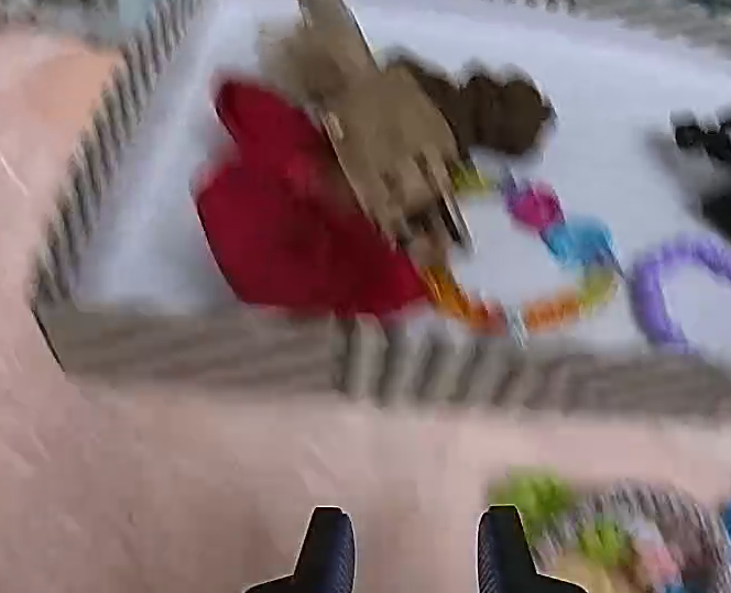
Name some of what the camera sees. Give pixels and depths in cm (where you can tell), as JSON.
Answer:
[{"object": "purple ring-shaped bracelet", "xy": [716, 298]}, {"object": "multicoloured bead bracelet", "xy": [578, 256]}, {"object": "paler mixed-bead bracelet", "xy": [650, 573]}, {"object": "striped-walled tray", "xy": [220, 370], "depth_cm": 16.8}]

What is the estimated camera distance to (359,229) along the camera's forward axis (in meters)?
0.19

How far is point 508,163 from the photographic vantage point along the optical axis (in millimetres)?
255

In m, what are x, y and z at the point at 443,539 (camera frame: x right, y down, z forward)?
(0.019, 0.060, 0.159)

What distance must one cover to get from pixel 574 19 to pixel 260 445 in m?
0.27

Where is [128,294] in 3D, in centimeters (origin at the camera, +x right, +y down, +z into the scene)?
(-7.2, -0.2, 19.8)

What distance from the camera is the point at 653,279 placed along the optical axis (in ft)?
0.71

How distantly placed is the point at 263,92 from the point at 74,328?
0.11 metres

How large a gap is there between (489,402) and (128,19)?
0.25m

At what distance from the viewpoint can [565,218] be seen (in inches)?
9.40

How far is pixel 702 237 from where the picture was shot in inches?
9.57

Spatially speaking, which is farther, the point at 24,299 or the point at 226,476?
the point at 24,299

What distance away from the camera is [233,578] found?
5.74 inches

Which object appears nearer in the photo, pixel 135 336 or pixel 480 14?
pixel 135 336

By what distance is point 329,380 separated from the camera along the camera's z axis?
170 millimetres

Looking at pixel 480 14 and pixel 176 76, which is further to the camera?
pixel 480 14

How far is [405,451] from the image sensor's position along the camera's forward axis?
17.4cm

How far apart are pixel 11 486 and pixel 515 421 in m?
0.14
